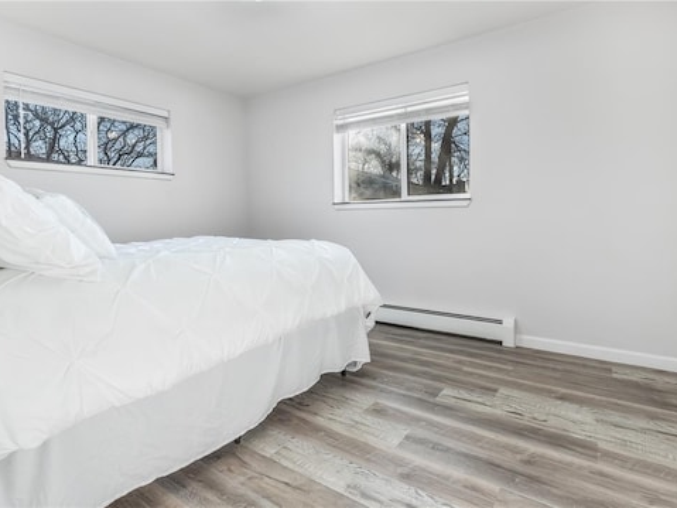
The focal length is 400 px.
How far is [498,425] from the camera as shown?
70.8 inches

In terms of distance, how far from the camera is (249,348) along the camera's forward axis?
1.55 meters

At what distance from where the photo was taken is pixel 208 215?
400cm

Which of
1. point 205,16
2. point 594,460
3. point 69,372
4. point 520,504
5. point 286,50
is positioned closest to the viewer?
point 69,372

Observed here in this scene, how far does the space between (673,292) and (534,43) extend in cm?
183

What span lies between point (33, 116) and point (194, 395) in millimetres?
2677

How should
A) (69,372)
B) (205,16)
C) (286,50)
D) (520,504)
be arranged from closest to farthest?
(69,372), (520,504), (205,16), (286,50)

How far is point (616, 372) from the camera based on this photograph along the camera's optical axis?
2.42m

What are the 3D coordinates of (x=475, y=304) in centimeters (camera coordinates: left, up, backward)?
(-106, -39, -312)

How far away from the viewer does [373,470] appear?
1464mm

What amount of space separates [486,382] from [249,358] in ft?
4.59

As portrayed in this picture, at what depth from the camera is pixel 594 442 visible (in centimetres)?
166

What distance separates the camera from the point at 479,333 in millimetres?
3014

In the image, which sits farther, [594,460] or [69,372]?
[594,460]

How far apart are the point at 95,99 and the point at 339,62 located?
2022 millimetres

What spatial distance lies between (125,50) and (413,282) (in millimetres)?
2981

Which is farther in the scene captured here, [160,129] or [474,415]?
[160,129]

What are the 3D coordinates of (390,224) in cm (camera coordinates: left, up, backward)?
(-46, 26, -351)

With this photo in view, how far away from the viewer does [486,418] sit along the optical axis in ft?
6.12

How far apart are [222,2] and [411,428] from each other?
2.66 m

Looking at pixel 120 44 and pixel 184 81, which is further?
pixel 184 81

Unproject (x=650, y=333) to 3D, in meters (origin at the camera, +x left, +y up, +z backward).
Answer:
(-1.91, -0.48, -2.50)

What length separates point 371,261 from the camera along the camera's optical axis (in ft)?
11.9
